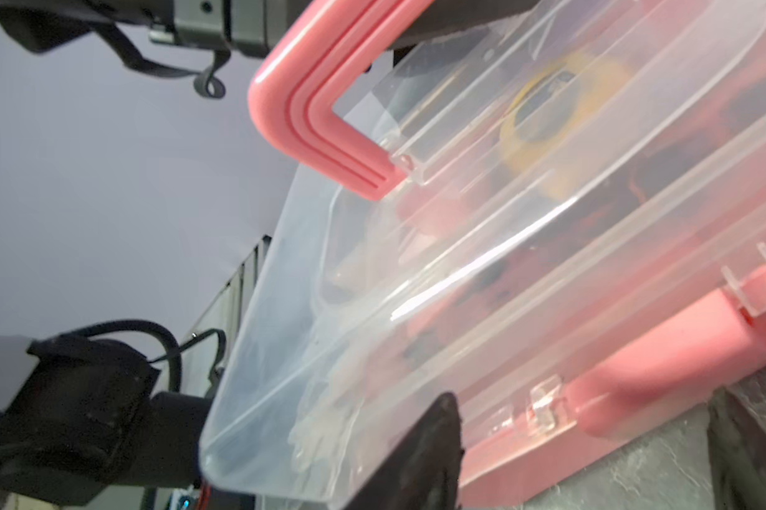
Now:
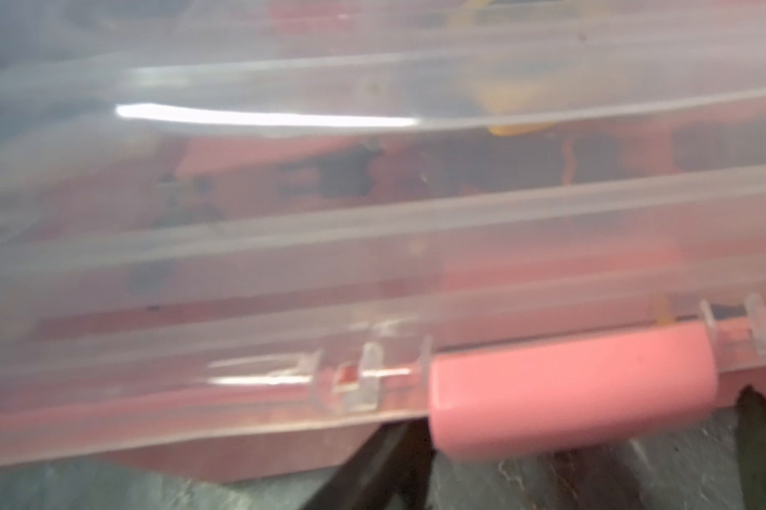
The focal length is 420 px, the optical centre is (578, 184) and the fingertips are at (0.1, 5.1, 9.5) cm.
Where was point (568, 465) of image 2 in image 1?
[763, 403]
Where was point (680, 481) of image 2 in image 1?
out of view
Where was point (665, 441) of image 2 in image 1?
out of view
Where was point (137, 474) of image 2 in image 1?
out of view
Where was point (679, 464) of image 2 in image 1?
out of view
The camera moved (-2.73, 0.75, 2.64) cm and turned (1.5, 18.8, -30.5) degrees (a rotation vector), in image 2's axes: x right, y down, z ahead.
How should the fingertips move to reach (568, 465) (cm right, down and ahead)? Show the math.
Match in image 1: (763, 403)
Lens distortion: small, but non-square pixels can throw off triangulation
Depth: about 13.2 cm
Right of the camera: about -0.3 cm
Down from the camera: about 8.3 cm
From the fingertips = (right, down, depth) - fingertips = (-0.3, 8.3, 13.2) - (0.1, 5.1, 9.5) = (-0.4, 3.2, 3.7) cm
Between the fingers? no
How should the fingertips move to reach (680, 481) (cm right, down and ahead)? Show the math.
Match in image 1: out of view, so can't triangulate
Depth: about 12.9 cm
Right of the camera: about 3.1 cm
Down from the camera: about 8.5 cm
From the fingertips = (right, down, depth) - fingertips = (3.1, 8.5, 12.9) - (0.1, 5.1, 9.5) = (3.0, 3.4, 3.4) cm
Between the fingers? no
